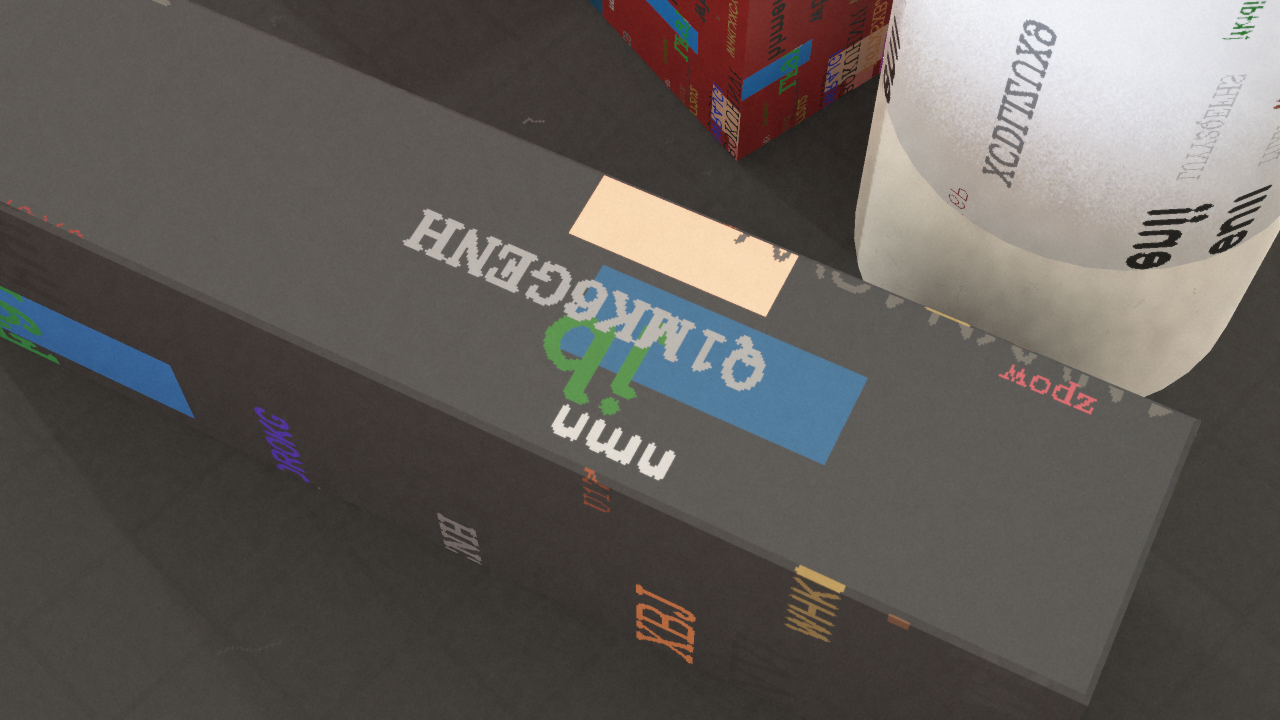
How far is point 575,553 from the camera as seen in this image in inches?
9.47

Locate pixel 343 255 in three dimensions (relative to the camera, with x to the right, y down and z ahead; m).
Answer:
(-0.037, -0.013, 0.232)

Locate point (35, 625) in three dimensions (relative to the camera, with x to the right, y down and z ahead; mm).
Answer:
(-84, 37, 259)

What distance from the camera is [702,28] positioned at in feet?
0.92

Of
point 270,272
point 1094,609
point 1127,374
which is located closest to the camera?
point 1094,609

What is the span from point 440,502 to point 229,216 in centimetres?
4.7

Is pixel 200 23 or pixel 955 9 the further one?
pixel 200 23

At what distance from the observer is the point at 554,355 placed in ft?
0.74

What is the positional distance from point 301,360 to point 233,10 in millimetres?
104

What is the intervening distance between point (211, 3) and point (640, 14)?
7.4 centimetres

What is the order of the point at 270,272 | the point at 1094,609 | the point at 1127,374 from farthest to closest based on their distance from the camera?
1. the point at 1127,374
2. the point at 270,272
3. the point at 1094,609

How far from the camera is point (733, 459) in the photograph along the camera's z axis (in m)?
0.22

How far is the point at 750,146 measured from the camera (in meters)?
0.29

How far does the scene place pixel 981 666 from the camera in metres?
0.21

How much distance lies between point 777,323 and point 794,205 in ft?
0.23

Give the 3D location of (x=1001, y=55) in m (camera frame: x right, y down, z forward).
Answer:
(0.042, -0.035, 0.215)

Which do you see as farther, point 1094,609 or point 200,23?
point 200,23

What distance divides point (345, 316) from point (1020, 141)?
0.279ft

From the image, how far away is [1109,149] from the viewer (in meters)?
0.22

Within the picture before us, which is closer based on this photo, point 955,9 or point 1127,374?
point 955,9

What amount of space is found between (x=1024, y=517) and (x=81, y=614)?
132 millimetres

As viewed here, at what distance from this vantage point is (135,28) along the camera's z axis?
0.817 ft

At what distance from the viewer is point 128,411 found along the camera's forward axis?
27.5cm
